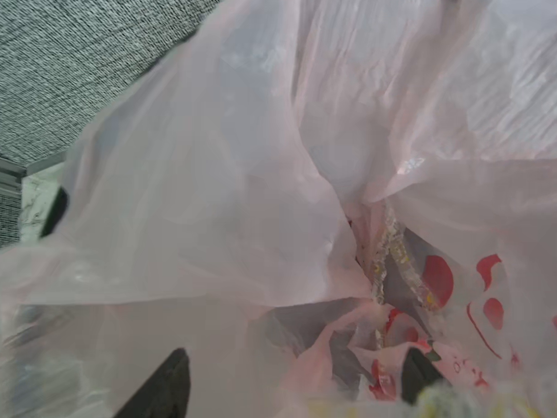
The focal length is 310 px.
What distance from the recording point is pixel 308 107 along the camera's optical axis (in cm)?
13.0

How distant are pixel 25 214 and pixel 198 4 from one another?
1.265 feet

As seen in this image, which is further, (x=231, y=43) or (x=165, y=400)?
(x=231, y=43)

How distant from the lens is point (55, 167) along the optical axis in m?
0.490

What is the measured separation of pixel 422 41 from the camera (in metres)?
0.103

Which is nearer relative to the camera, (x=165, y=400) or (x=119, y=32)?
(x=165, y=400)

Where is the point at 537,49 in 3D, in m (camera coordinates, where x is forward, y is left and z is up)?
(0.082, -0.074, 0.043)

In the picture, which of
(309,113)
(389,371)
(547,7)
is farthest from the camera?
(389,371)

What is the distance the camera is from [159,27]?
366 mm

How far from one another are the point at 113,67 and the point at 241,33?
37.9 centimetres

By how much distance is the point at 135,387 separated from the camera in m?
0.134

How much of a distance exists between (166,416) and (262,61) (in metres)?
0.107

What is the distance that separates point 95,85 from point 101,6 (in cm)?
11.7

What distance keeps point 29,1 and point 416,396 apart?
447mm

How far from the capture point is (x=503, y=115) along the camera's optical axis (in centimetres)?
9.5

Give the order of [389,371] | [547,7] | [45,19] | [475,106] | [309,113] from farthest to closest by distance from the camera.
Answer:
[45,19]
[389,371]
[309,113]
[475,106]
[547,7]

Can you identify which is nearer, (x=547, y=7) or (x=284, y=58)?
(x=547, y=7)

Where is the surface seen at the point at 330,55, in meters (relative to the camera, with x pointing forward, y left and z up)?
(0.112, -0.020, 0.054)

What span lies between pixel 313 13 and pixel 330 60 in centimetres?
1.7

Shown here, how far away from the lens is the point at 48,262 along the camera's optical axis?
9.4 centimetres

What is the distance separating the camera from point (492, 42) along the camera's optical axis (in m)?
0.085

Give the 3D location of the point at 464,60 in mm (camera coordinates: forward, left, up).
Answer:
(92, -59, 44)

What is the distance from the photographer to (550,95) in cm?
8.6
